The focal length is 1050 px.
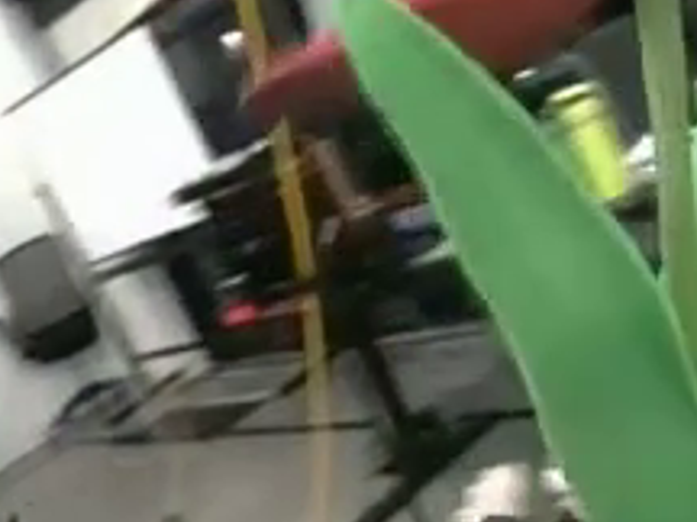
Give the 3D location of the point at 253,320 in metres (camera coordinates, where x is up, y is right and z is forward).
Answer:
(-0.149, -0.244, 2.592)

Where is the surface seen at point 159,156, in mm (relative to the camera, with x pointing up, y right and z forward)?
(394, -722, 3939)

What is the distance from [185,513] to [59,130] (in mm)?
1669

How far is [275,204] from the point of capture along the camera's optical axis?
2.381 metres

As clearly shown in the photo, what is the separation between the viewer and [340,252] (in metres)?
2.289

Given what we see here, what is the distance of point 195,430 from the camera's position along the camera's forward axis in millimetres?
4217

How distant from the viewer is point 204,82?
3.795 m

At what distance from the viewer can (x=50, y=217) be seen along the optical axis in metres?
4.715

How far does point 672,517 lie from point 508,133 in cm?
5.1

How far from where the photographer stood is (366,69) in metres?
0.106

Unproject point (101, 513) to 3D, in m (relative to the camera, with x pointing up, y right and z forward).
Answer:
(-0.943, -0.924, 3.753)

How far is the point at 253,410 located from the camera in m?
4.132

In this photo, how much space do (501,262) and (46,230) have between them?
16.086 feet

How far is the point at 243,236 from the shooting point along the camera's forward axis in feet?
8.144

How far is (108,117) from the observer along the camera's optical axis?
157.07 inches
